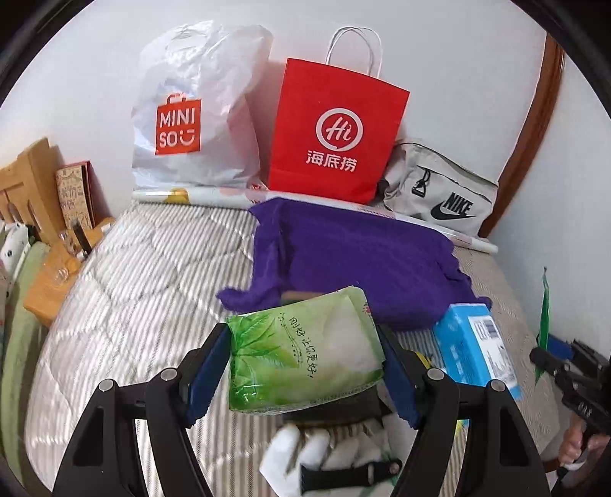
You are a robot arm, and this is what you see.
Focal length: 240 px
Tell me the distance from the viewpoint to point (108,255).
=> 264mm
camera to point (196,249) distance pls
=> 314mm
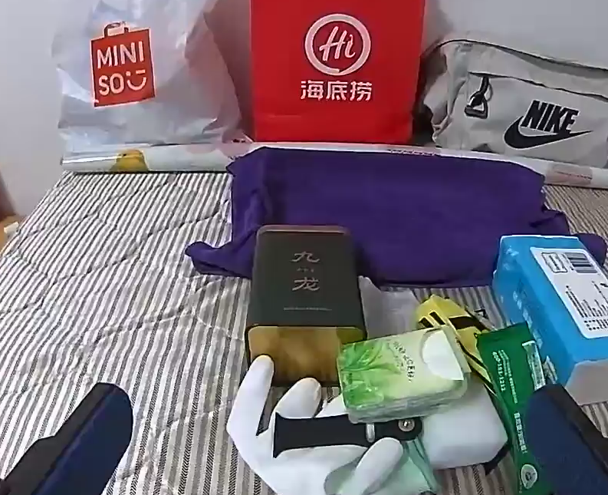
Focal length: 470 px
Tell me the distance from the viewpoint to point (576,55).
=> 672mm
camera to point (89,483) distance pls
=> 81mm
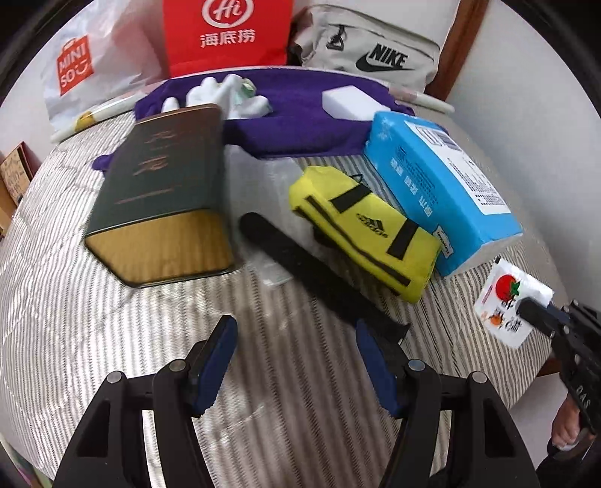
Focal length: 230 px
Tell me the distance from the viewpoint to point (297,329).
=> 131mm
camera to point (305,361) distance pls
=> 122mm
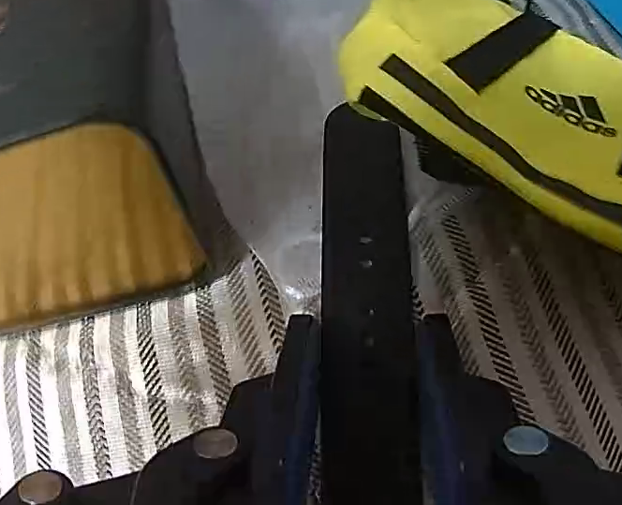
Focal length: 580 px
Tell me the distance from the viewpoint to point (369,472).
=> 106mm
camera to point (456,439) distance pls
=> 83mm
